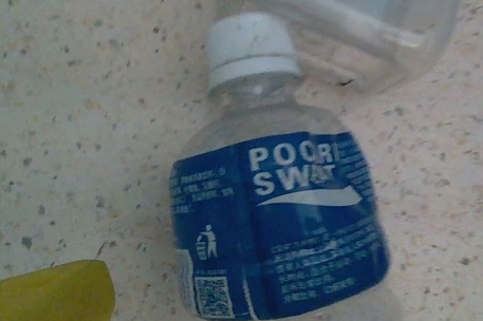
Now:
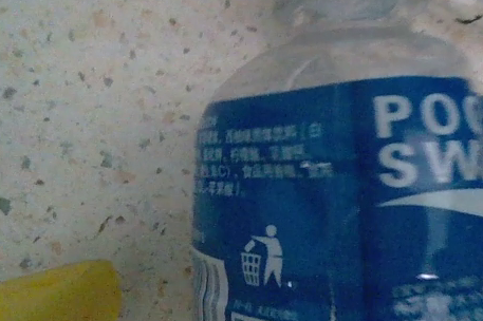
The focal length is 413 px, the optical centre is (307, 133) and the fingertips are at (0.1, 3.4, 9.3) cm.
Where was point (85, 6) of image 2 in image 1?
[78, 96]
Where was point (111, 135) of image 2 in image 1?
[102, 184]
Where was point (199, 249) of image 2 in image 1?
[176, 247]
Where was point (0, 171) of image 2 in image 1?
[23, 217]
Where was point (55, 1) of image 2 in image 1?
[57, 94]
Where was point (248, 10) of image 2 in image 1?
[194, 88]
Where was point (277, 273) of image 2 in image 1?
[214, 250]
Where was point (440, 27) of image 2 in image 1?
[329, 88]
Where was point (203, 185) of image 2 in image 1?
[173, 209]
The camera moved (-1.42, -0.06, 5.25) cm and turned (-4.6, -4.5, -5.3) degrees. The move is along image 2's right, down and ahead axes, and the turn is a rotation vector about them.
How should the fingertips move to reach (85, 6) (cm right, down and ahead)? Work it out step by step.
Same point in image 1: (78, 96)
Lens distortion: small
With the camera's turn undone = (78, 96) rotated by (4.6, 4.5, 5.3) degrees = (122, 45)
Shift in y = 45 − 6 = 39 px
Pixels from centre = 45 − 133 = -88 px
Depth = (focal length × move down − pixels from centre × move ahead) / shift = (413 × (-0.06) − (-88) × 5.25) / 39 = (-24.78 − (-462)) / 39 = 437.22 / 39 = 11.2 cm
Right of the camera = (x − centre x) × depth / focal length = (85 − 307) × 11.2 / 413 = -6.0 cm
Down from the camera = (y − centre y) × depth / focal length = (6 − 133) × 11.2 / 413 = -3.4 cm
Offset = (right, down, depth) − fingertips = (-6.0, -3.4, 11.2) − (0.1, 3.4, 9.3) = (-6.1, -6.8, 1.9) cm
Would the fingertips close on that exact spot? no
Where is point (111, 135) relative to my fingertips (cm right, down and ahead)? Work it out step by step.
Same point in image 1: (102, 184)
Lens distortion: small
With the camera's turn undone = (102, 184) rotated by (4.6, 4.5, 5.3) degrees = (140, 133)
Shift in x = 140 − 111 = 29 px
Pixels from centre = 140 − 307 = -167 px
Depth = (focal length × move right − pixels from centre × move ahead) / shift = (413 × (-1.42) − (-167) × 5.25) / 29 = (-586.46 − (-876.75)) / 29 = 290.29 / 29 = 10.0 cm
Right of the camera = (x − centre x) × depth / focal length = (111 − 307) × 10.0 / 413 = -4.7 cm
Down from the camera = (y − centre y) × depth / focal length = (135 − 133) × 10.0 / 413 = 0.0 cm
Offset = (right, down, depth) − fingertips = (-4.7, 0.0, 10.0) − (0.1, 3.4, 9.3) = (-4.8, -3.4, 0.7) cm
Would the fingertips close on that exact spot? no
